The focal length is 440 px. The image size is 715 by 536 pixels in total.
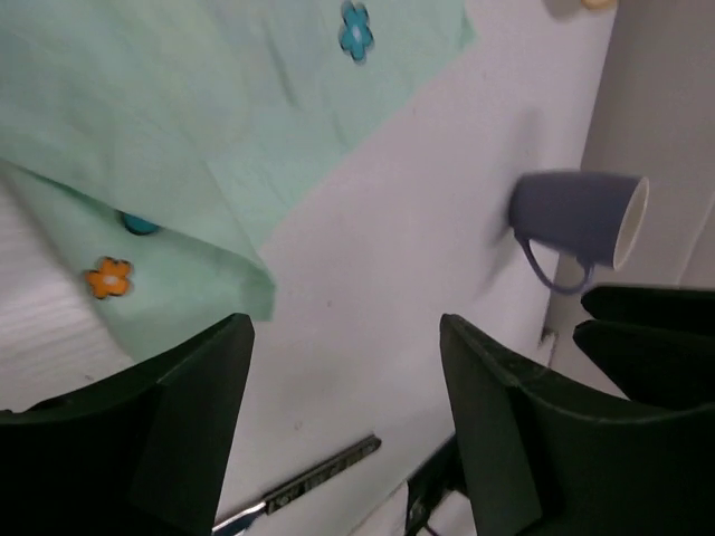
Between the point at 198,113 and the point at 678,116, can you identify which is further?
the point at 678,116

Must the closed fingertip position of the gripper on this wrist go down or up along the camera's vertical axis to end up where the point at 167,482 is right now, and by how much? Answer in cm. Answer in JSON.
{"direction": "down", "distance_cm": 2.4}

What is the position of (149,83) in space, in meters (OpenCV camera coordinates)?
(-0.073, -0.066, 0.149)

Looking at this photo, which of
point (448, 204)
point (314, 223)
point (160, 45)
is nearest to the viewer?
point (160, 45)

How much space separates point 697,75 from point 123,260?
629 mm

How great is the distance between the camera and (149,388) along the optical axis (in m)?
0.08

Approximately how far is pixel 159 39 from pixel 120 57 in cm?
1.6

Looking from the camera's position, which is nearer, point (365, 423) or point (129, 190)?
point (129, 190)

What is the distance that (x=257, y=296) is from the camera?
22.0 centimetres

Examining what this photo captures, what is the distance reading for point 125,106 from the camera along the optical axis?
0.15 metres

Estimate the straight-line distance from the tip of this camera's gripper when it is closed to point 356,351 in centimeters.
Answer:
15.7

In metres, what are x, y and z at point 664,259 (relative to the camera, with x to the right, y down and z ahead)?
(0.404, -0.020, 0.576)

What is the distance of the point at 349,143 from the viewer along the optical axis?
9.25 inches

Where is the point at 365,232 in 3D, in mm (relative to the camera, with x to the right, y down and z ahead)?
(3, -25, 269)

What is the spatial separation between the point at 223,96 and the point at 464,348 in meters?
0.13

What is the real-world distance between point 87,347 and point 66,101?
0.09 m

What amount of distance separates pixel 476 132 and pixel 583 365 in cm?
52.0

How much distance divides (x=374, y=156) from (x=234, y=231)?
0.342ft

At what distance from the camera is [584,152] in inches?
23.18

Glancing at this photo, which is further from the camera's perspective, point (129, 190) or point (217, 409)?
point (129, 190)

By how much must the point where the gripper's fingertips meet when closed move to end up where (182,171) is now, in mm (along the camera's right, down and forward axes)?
(-61, -55, 14)

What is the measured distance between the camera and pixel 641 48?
52.7 centimetres

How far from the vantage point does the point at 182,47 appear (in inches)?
6.07

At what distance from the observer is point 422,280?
33.9cm

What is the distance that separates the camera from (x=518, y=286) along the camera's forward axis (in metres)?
0.51

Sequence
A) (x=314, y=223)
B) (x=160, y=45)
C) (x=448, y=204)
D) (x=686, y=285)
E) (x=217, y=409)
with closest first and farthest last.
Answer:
(x=217, y=409)
(x=160, y=45)
(x=314, y=223)
(x=448, y=204)
(x=686, y=285)

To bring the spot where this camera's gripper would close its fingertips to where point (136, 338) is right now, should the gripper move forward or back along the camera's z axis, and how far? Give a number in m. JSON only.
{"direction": "forward", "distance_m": 0.029}
